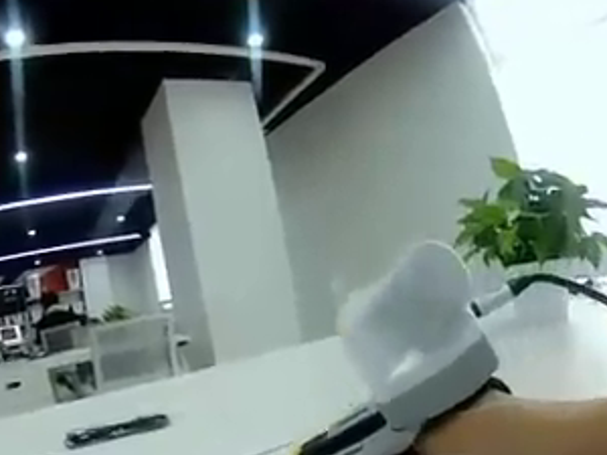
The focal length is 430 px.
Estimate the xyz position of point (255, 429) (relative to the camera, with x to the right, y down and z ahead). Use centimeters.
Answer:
(-5.2, 24.0, 47.0)

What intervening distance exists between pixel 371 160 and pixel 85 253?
380.9 centimetres

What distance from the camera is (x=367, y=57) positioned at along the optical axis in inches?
125.80

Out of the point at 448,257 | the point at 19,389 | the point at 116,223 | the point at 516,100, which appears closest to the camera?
the point at 448,257

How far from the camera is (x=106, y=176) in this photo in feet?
15.157

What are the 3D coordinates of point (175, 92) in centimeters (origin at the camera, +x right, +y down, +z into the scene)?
(-86.7, -101.3, 290.2)

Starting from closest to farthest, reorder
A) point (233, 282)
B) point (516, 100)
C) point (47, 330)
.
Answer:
point (516, 100), point (233, 282), point (47, 330)

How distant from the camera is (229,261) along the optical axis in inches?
110.07

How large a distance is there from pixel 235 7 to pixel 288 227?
224.1 centimetres

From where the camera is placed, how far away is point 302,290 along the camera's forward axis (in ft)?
13.323

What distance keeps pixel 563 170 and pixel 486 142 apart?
52.1cm

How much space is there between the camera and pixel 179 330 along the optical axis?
3.037m

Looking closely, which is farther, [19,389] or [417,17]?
[417,17]

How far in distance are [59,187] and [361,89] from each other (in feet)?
11.316

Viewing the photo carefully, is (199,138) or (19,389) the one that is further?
(199,138)

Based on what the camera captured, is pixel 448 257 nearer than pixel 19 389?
Yes

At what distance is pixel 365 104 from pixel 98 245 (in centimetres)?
379.2

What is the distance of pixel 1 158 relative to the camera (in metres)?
3.408

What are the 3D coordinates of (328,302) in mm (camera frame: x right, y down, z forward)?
(227, 652, 3746)

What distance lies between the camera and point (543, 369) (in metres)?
0.514

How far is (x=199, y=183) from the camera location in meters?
2.824

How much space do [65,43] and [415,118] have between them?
2.326 metres

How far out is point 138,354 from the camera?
2004 millimetres
